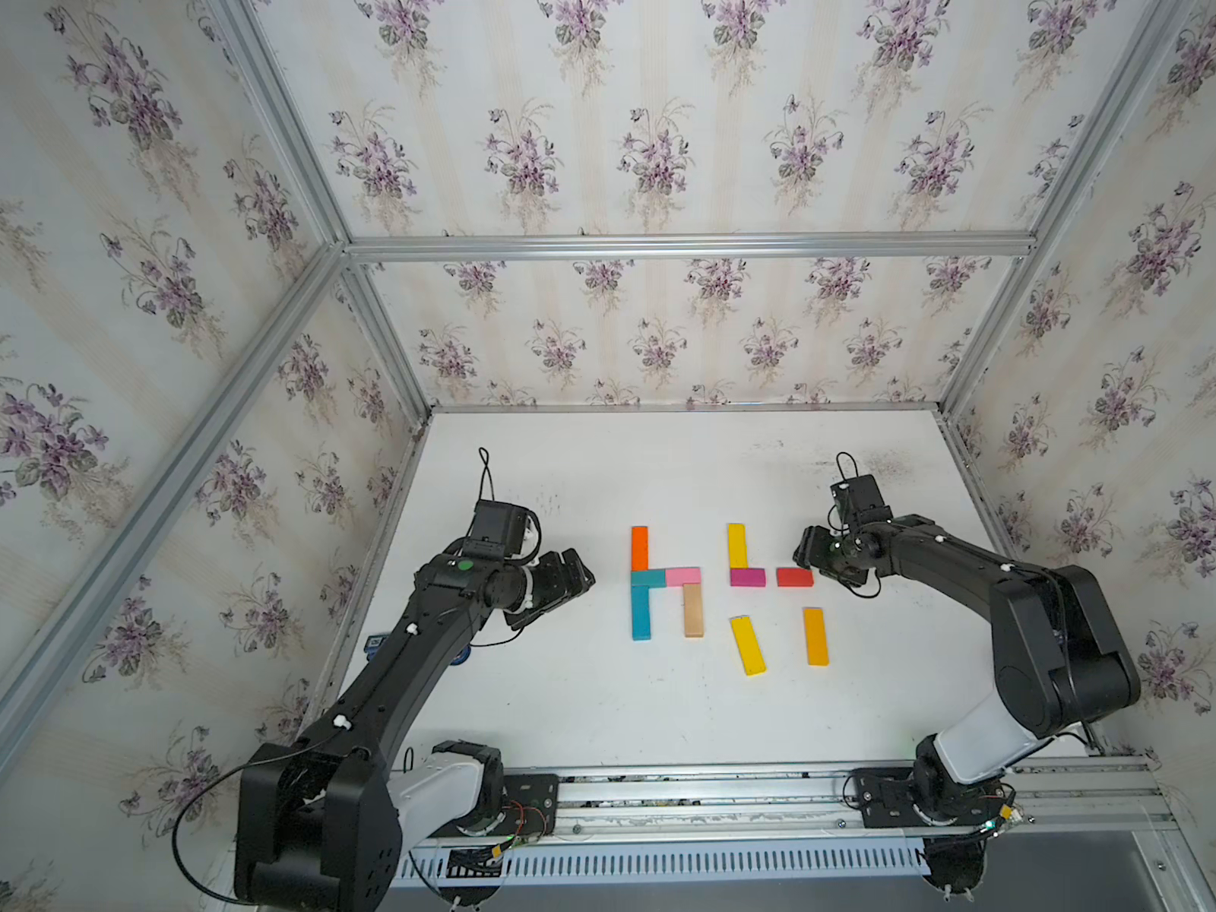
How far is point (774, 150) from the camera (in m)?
0.88
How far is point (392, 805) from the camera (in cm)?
42.5
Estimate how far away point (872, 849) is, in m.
0.72
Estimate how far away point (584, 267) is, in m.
1.03
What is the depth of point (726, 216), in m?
0.96
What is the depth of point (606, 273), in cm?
103.2
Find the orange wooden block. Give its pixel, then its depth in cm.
(640, 534), 100.9 cm
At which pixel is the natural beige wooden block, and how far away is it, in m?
(693, 595), 0.939 m
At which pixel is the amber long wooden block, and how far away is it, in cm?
(818, 644), 90.4 cm
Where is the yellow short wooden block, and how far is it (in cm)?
(738, 537), 100.8 cm
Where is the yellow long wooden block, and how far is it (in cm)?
(752, 663), 87.5 cm
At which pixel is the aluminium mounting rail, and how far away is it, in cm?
(813, 803), 76.3 cm
